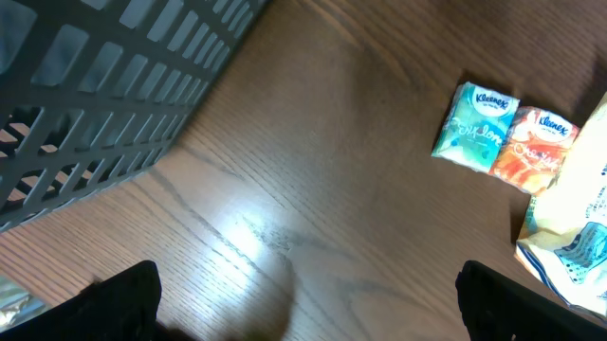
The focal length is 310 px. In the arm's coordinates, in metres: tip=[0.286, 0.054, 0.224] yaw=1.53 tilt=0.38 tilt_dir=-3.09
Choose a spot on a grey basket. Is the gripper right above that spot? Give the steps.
Grey basket: at (112, 62)
Spot straight below the gripper: (312, 186)
Gap right in the image ≈ -0.098 m
Gap up in the image ≈ 0.082 m
Image right, in the arm's axes = (cos(yaw), sin(yaw)) = (cos(1.53), sin(1.53)) = (0.041, 0.999)
Image up, in the arm's axes = (-sin(yaw), cos(yaw)) = (-0.999, 0.041)
Move = gap right * image right + gap up * image up = -0.098 * (0.041, 0.999) + 0.082 * (-0.999, 0.041) = (-0.086, -0.095) m
Goal = tip + move = (0.286, 0.054) + (-0.086, -0.095) = (0.200, -0.041) m
Distance to move = sqrt((-0.086)^2 + (-0.095)^2) = 0.128 m
Lined up (within 0.02 m)? 0.128 >= 0.02, so no
